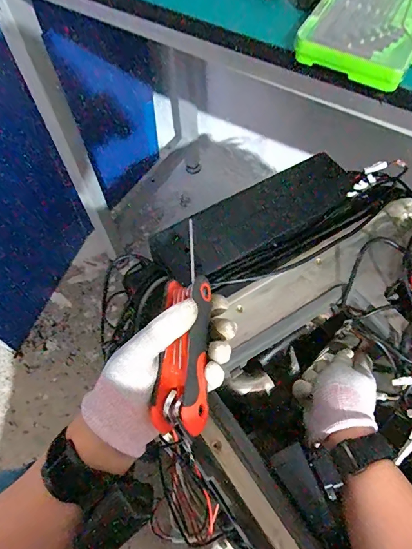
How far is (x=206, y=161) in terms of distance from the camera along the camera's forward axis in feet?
4.334

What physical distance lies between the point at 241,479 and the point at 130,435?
109 mm

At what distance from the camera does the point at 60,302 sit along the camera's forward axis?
3.529 feet

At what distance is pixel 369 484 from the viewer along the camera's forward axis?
0.855ft

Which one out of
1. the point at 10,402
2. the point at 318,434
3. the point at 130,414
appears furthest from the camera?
the point at 10,402

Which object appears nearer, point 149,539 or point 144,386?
point 144,386

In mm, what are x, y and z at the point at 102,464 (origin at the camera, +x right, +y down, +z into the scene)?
(-81, 153, 281)

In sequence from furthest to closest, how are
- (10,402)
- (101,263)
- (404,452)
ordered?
1. (101,263)
2. (10,402)
3. (404,452)

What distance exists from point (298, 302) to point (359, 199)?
16.2cm

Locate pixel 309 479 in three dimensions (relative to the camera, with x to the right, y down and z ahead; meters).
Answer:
(0.088, 0.174, 0.283)

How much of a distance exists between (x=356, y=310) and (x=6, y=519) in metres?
0.376

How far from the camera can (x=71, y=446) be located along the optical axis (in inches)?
11.03

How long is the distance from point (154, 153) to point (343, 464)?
1201 millimetres

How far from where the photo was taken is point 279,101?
3.815 ft

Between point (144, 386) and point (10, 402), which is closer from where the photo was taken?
point (144, 386)

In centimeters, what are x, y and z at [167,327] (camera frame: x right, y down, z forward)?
(-2.7, 4.2, 27.7)

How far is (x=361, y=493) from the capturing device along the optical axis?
0.852 feet

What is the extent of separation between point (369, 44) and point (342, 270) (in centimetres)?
20.4

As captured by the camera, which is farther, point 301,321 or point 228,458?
point 301,321

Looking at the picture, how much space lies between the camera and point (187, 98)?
1.197 metres

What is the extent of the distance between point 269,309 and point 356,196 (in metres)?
0.191

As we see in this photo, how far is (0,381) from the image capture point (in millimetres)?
960

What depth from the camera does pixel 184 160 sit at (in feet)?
4.295
